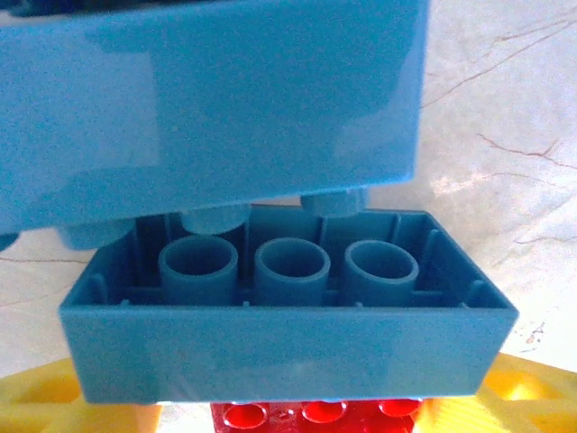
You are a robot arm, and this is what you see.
3D distance between the blue brick at pixel column 288, row 334 and the surface at column 491, row 152:
56 millimeters.
depth at the surface at column 526, row 19:
60 millimeters.
deeper of the surface at column 132, row 256 and the surface at column 386, row 24:
The surface at column 132, row 256.
the blue brick at pixel column 288, row 334 depth estimate:
49 millimeters.
the surface at column 426, row 57 z distance from camera:
62 millimeters.
